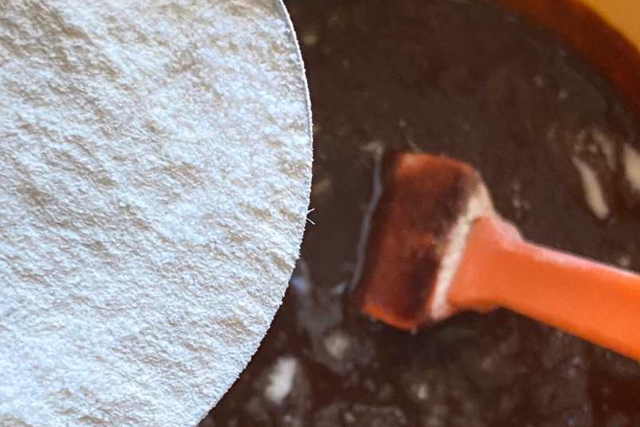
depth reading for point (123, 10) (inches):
10.0
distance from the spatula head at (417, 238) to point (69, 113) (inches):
3.9
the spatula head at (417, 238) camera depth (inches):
12.9
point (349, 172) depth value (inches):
13.3
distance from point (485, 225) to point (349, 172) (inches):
1.5
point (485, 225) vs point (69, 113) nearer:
point (69, 113)
